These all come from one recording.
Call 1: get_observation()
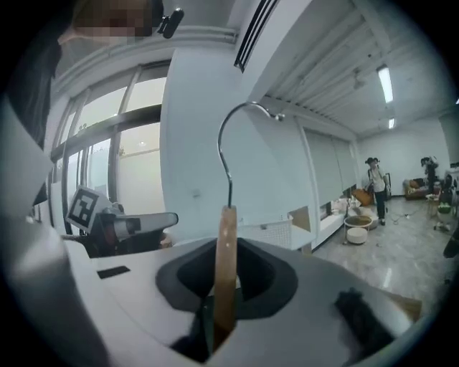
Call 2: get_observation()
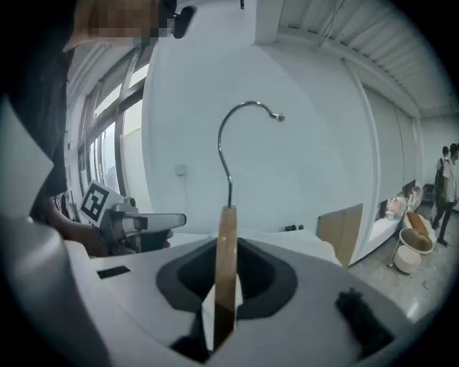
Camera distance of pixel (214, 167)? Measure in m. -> 0.78 metres
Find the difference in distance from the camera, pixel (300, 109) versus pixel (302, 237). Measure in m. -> 0.13 metres
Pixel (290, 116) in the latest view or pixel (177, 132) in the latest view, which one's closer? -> pixel (290, 116) in the latest view
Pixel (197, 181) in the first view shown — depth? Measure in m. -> 1.22 metres
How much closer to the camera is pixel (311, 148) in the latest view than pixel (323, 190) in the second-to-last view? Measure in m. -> 1.36 metres
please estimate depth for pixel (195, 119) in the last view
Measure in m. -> 0.75 metres
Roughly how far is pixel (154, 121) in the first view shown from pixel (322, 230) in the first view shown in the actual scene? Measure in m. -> 3.69 metres
